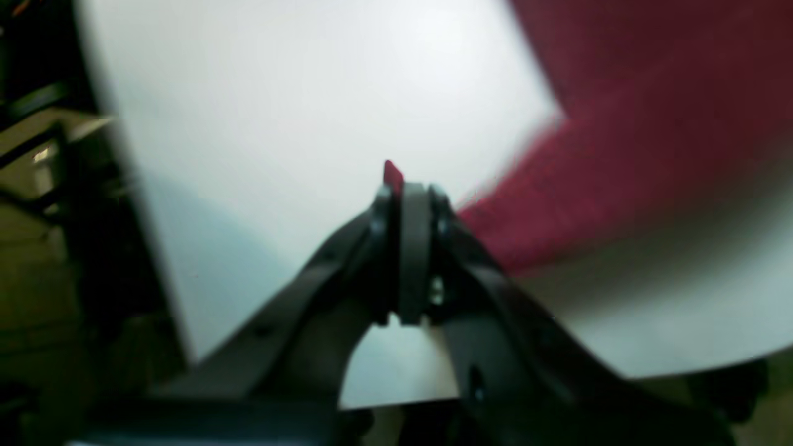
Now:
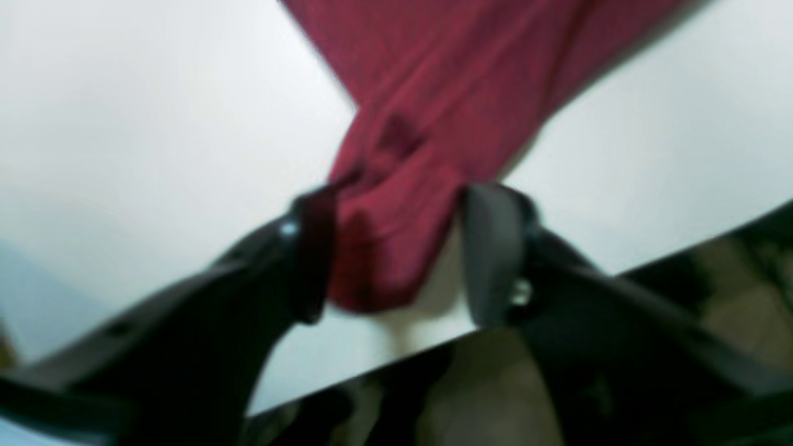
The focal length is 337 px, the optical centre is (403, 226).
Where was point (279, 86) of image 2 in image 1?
[507, 125]
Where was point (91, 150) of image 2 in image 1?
[315, 147]
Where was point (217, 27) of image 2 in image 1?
[462, 69]
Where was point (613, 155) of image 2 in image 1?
out of view
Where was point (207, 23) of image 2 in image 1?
[454, 64]
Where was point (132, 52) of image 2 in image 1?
[377, 75]
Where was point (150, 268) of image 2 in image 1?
hidden
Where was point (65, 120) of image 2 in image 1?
[299, 118]
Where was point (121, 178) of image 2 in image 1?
[336, 174]
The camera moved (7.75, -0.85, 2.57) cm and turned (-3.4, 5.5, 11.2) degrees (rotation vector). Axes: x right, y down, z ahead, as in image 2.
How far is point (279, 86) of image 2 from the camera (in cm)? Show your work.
Same point in image 1: (507, 125)
Lens distortion: small
Corrected for the turn = (507, 125) rotated by (3.4, -5.5, -11.2) degrees = (451, 90)
Disparity in x = 451 - 279 = 172 px
Pixels from centre = 451 - 403 = 48 px
Depth = (focal length · move right - pixels from centre · move ahead) / disparity = (337 · 7.75 - 48 · 2.57) / 172 = (2611.75 - 123.36) / 172 = 2488.39 / 172 = 14.5 cm
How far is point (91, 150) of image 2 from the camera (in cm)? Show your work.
Same point in image 1: (315, 147)
Lens distortion: small
Corrected for the turn = (315, 147) rotated by (3.4, -5.5, -11.2) degrees = (262, 146)
Disparity in x = 262 - 91 = 171 px
Pixels from centre = 262 - 403 = -141 px
Depth = (focal length · move right - pixels from centre · move ahead) / disparity = (337 · 7.75 - (-141) · 2.57) / 171 = (2611.75 - (-362.37)) / 171 = 2974.12 / 171 = 17.4 cm
